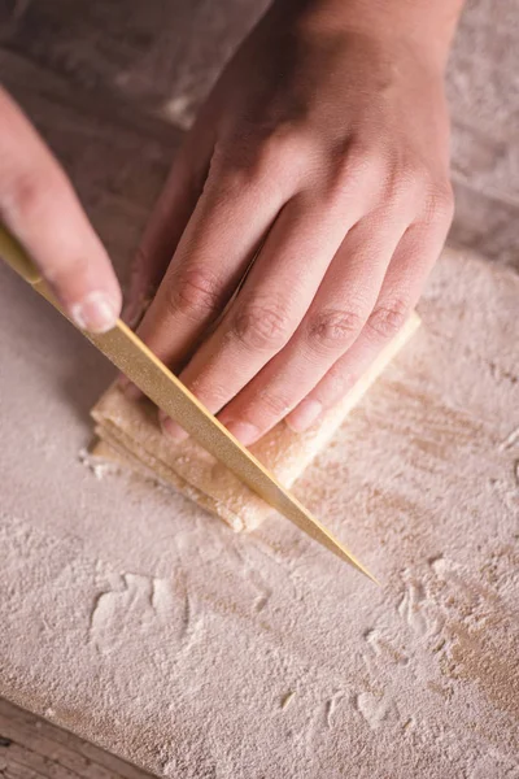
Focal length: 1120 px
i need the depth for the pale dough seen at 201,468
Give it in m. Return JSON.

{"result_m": 0.352}

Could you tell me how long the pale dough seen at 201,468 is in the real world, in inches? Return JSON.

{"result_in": 4.3}

